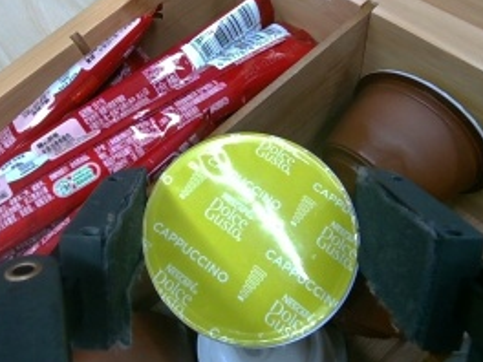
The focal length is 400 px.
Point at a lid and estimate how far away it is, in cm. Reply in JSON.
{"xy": [251, 227], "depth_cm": 8.4}
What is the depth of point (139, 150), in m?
0.12
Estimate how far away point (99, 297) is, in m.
0.07
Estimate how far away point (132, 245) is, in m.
0.08
